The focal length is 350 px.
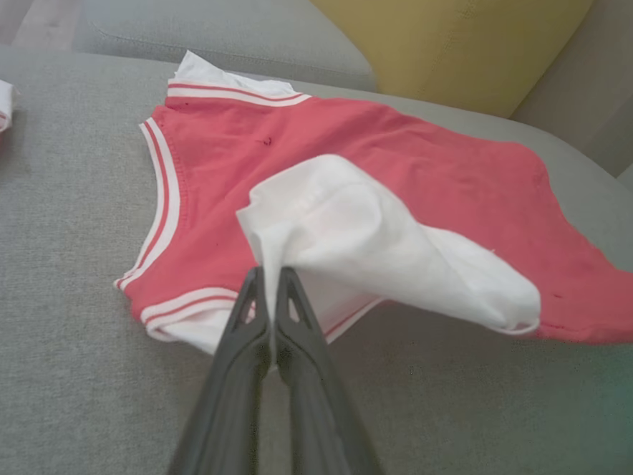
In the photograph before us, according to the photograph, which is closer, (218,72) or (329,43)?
(218,72)

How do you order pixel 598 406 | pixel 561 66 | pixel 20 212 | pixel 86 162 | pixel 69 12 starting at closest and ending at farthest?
pixel 20 212
pixel 86 162
pixel 598 406
pixel 561 66
pixel 69 12

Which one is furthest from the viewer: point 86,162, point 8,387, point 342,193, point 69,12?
point 69,12

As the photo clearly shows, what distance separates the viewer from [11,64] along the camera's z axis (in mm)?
291

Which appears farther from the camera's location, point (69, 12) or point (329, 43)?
point (69, 12)

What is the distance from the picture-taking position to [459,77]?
722 millimetres

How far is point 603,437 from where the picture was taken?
26.7cm

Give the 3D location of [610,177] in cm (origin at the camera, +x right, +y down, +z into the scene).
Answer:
(47.2, -9.7, 61.2)

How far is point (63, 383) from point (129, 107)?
9.51 inches

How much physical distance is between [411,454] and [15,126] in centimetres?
35.0

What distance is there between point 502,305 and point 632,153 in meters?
1.012

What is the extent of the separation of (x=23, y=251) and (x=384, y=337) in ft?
0.733

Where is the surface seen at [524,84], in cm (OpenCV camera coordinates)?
(44.1, -32.5, 80.1)

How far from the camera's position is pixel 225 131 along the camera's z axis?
300 mm

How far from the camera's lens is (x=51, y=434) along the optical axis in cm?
13.6

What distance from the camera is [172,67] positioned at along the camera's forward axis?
1.268ft

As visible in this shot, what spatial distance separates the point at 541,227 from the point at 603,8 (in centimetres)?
66.8

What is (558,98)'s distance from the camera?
2.640 feet

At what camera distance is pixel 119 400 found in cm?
15.5

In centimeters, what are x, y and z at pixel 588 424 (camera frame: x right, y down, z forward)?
(19.6, 13.6, 26.6)

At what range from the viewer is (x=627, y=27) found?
0.698 metres

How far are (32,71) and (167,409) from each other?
1.104ft

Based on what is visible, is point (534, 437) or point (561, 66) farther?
point (561, 66)
